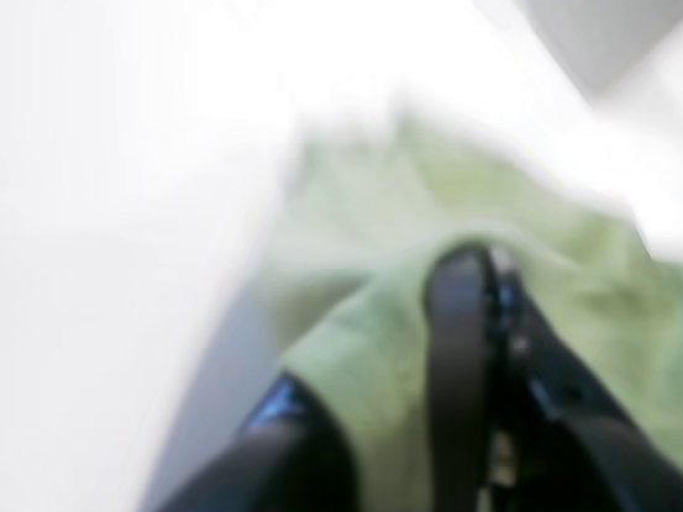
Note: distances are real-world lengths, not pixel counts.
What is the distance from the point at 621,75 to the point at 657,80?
0.305ft

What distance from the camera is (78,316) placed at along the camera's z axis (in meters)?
0.310

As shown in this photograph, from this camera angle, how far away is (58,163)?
34.2 cm

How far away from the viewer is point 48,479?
273 millimetres

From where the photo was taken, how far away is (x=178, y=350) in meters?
0.319

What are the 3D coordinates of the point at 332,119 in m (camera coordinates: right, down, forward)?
(-0.003, -0.082, 0.423)

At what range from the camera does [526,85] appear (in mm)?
523

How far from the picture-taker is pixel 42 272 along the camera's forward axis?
0.314m

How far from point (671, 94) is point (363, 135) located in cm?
36.5

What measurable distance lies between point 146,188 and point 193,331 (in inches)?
3.09

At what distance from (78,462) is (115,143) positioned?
0.158 m

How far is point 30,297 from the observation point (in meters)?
0.307

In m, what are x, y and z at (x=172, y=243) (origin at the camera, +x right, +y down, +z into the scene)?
(-0.079, -0.004, 0.344)

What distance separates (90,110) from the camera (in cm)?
36.2

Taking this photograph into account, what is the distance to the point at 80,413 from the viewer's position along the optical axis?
0.951ft

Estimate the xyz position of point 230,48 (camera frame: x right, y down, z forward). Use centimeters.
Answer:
(-6.1, -11.9, 41.9)
